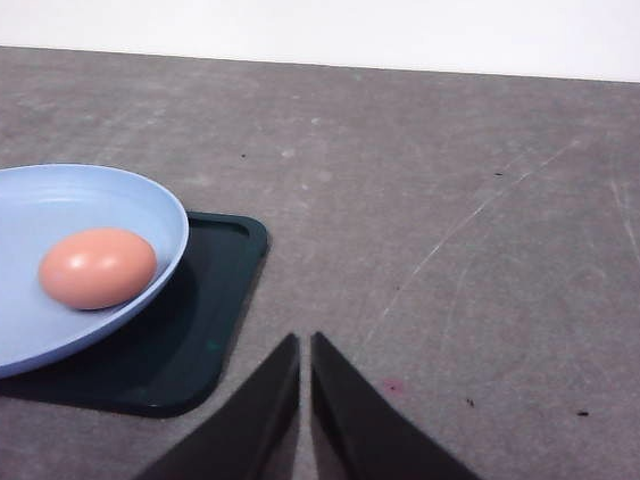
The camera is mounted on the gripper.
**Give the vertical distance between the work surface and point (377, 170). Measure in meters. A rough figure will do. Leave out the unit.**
0.00

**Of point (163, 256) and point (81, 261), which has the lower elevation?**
point (163, 256)

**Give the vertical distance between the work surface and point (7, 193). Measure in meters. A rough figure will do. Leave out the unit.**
0.02

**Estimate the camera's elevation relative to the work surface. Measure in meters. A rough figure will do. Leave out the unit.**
0.21

